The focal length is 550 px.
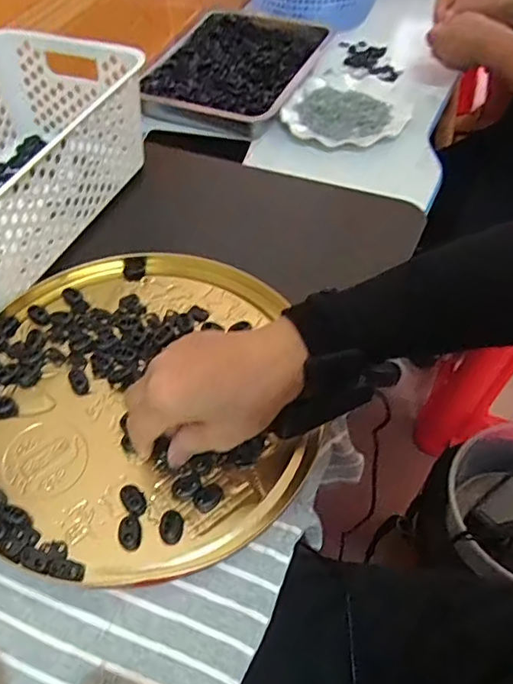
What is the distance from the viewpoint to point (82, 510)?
36.9 centimetres

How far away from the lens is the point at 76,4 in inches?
32.94

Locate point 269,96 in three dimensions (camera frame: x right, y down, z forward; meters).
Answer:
(0.016, -0.382, 0.924)

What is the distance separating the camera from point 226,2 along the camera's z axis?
3.585ft

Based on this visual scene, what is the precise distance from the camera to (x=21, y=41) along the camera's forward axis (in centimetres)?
61.4

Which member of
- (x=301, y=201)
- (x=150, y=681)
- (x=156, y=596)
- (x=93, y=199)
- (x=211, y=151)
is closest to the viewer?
(x=150, y=681)

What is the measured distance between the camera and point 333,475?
450 mm

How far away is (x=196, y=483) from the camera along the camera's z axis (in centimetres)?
38.1

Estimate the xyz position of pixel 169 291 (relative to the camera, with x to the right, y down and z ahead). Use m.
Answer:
(-0.081, -0.043, 0.504)

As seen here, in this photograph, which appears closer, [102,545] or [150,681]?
[150,681]

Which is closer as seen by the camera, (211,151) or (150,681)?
(150,681)

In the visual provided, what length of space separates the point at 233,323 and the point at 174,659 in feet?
0.87

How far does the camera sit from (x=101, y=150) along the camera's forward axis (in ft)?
1.81

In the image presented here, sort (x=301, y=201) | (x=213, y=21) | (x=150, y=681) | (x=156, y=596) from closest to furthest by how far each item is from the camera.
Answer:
(x=150, y=681) < (x=156, y=596) < (x=301, y=201) < (x=213, y=21)

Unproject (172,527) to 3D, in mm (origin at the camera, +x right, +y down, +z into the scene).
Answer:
(-57, 126, 360)

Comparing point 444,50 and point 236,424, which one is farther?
point 444,50

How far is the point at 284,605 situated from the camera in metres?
0.44

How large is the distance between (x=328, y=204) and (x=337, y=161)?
25.1cm

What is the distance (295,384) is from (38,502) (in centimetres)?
20.2

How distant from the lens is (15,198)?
45.3 centimetres

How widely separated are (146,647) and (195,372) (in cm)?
17.0

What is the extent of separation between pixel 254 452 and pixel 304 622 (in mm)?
156

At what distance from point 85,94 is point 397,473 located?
3.162 ft
